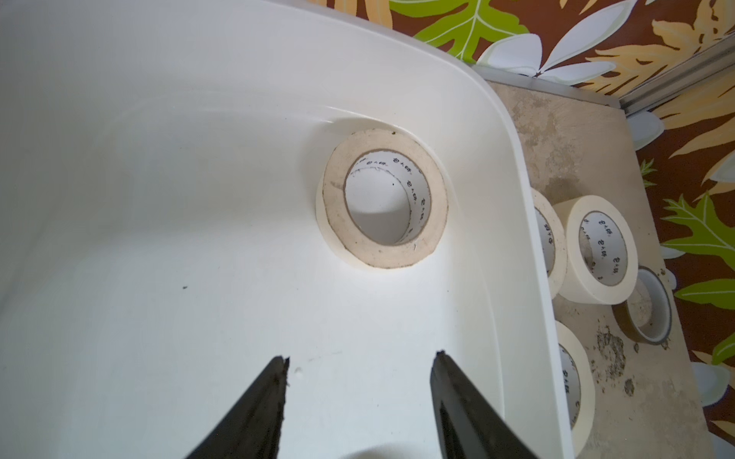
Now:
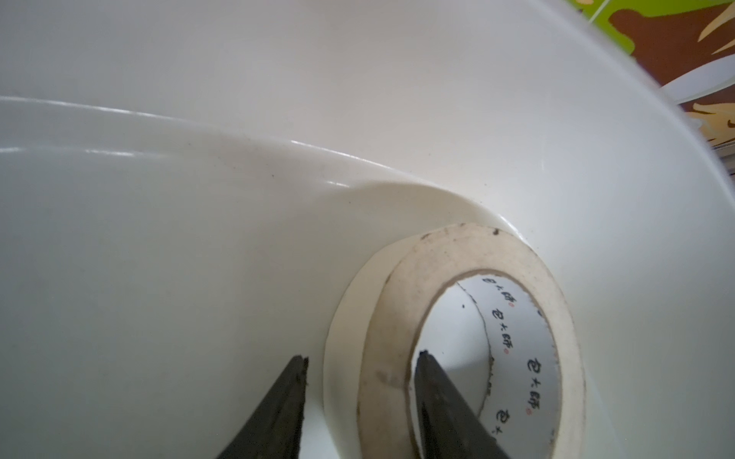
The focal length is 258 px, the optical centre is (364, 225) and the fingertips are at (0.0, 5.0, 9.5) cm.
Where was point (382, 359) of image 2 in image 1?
[333, 177]
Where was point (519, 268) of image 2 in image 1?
[407, 150]
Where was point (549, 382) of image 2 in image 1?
[427, 206]
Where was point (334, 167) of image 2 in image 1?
[321, 111]
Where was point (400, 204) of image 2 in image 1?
[353, 129]
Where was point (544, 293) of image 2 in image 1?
[423, 163]
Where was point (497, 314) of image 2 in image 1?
[409, 184]
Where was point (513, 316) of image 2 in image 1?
[413, 180]
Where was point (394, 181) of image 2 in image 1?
[351, 117]
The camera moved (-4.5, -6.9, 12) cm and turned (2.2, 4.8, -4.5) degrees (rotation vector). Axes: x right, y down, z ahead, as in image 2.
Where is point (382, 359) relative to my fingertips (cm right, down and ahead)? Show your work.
In image 1: (333, 177)
Lens distortion: small, but non-square pixels can throw off triangulation
Depth by eye ≈ 8.2 cm
Right of the camera ≈ 0.6 cm
Down from the camera ≈ 4.0 cm
Offset = (right, down, depth) − fingertips = (0.6, 4.0, 8.2) − (0.0, 5.0, 9.5) = (0.6, -1.0, -1.3) cm
Between the fingers? maybe
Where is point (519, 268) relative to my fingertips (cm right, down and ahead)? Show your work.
In image 1: (407, 150)
Lens distortion: small
Without the rotation = (407, 150) rotated by (-2.2, -4.8, 4.5) degrees = (390, 164)
Disparity in x = 390 − 519 = -129 px
Pixels from centre = 390 − 364 = 26 px
Depth = (focal length × move right − pixels from centre × move ahead) / disparity = (258 × (-4.5) − 26 × 12) / (-129) = (-1161 − 312) / (-129) = -1473 / (-129) = 11.4 cm
Right of the camera = (x − centre x) × depth / focal length = (519 − 364) × 11.4 / 258 = 6.8 cm
Down from the camera = (y − centre y) × depth / focal length = (268 − 225) × 11.4 / 258 = 1.9 cm
Offset = (right, down, depth) − fingertips = (6.8, 1.9, 11.4) − (0.0, 5.0, 9.5) = (6.8, -3.1, 1.9) cm
Between the fingers? no
